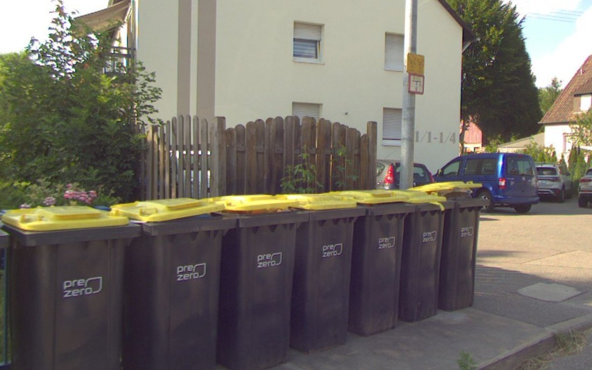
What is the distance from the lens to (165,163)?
6260 mm

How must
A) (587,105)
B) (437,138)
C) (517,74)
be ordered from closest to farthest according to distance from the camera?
(437,138), (587,105), (517,74)

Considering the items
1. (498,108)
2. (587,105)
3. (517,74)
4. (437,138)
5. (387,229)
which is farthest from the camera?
(498,108)

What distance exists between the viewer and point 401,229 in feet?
14.4

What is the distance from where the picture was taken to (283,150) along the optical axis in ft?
17.6

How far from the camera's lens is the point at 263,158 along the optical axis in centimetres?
528

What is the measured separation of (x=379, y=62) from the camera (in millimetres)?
19434

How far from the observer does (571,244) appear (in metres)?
9.16

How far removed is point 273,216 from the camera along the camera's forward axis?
3.36 m

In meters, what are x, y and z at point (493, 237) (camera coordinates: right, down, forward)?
(3.61, 0.92, 9.95)

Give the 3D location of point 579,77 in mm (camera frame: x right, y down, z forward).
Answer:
(22044, -8040, 41944)

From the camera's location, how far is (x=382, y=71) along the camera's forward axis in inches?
768

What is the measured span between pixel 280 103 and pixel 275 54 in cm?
155

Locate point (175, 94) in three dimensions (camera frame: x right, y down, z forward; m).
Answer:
(-3.79, -2.74, 16.66)

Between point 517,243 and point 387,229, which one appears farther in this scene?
point 517,243

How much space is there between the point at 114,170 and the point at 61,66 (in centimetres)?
313

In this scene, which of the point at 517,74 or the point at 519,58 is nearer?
the point at 517,74

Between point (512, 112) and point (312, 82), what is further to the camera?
point (512, 112)

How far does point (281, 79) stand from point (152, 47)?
4.33 meters

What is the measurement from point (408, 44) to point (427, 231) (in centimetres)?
216

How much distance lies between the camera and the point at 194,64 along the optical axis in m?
16.8

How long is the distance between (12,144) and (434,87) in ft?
51.7

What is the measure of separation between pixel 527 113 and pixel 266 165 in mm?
53427
